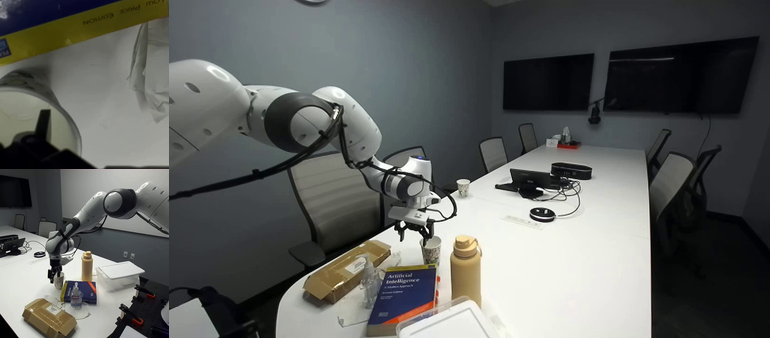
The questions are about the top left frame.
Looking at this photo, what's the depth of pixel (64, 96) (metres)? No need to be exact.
The distance from the camera to pixel (64, 96) is 0.26 m.
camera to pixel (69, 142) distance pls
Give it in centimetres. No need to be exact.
Relative to the camera, pixel (69, 142) sits at a depth of 17 cm.
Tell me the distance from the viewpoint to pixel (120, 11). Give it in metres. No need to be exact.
Along the camera's viewing axis, pixel (120, 11) is 0.20 m out.
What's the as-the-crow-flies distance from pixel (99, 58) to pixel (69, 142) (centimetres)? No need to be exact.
distance from pixel (99, 58) to pixel (69, 142) is roughly 12 cm
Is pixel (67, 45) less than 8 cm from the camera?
Nope.
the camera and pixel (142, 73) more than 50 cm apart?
Nope.
